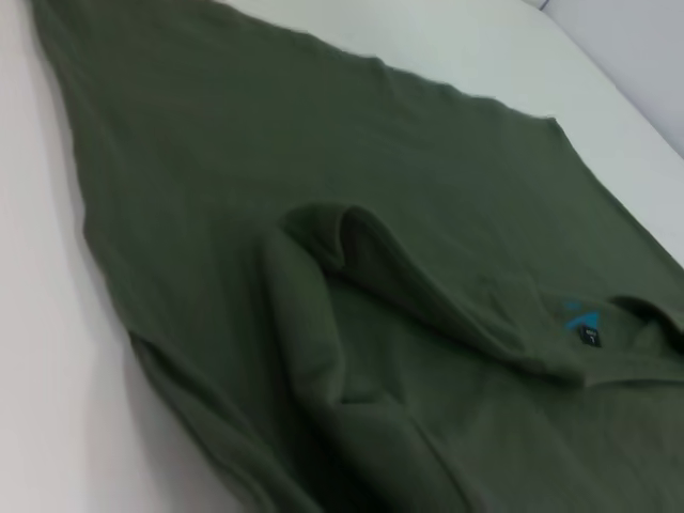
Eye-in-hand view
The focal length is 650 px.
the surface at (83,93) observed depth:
30.5 centimetres
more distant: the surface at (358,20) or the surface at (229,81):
the surface at (358,20)
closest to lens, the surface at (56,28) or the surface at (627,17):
the surface at (56,28)
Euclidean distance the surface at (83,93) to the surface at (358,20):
35.6 centimetres
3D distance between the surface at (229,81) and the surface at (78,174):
14.7 centimetres
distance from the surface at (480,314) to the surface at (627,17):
87.5 centimetres
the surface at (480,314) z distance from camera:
33.1 centimetres
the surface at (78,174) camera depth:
26.5 centimetres
